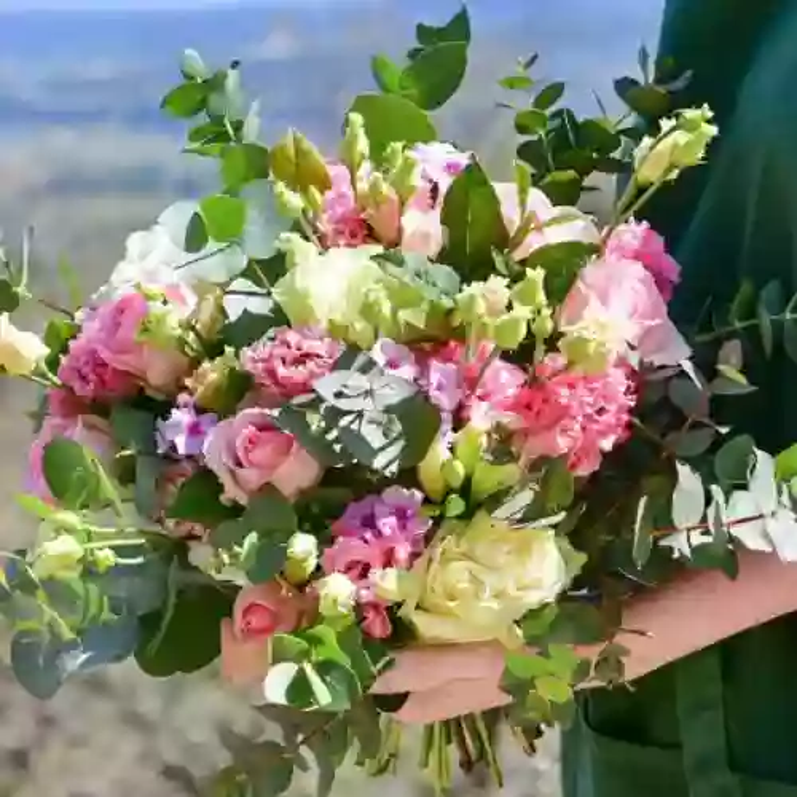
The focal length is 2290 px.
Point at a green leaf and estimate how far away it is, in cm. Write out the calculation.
Pixel: (472, 223)
Edge pixels: (472, 163), (474, 278)
Apparent size = √((474 - 472)² + (278 - 163)²) = 115 px
Physical size ≈ 6.3 cm
Distance from the camera = focal length × physical size / apparent size = 2290 × 6.3 / 115 = 125.5 cm
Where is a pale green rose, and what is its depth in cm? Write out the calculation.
Pixel: (485, 581)
Edge pixels: (407, 617), (560, 549)
Apparent size = √((560 - 407)² + (617 - 549)²) = 167 px
Physical size ≈ 9.0 cm
Distance from the camera = focal length × physical size / apparent size = 2290 × 9.0 / 167 = 123.4 cm
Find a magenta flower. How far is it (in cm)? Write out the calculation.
Pixel: (574, 413)
Edge pixels: (517, 434), (635, 392)
Apparent size = √((635 - 517)² + (434 - 392)²) = 125 px
Physical size ≈ 6.8 cm
Distance from the camera = focal length × physical size / apparent size = 2290 × 6.8 / 125 = 124.6 cm
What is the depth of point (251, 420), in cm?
122.7
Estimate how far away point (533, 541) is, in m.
1.227
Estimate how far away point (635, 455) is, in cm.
132.3
